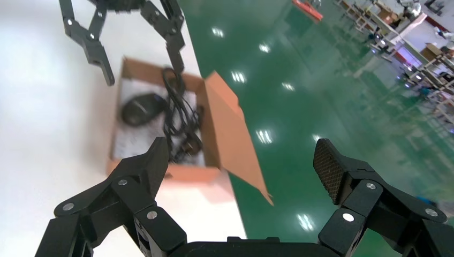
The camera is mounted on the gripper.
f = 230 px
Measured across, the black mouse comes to 4.8 cm.
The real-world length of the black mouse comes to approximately 8.4 cm.
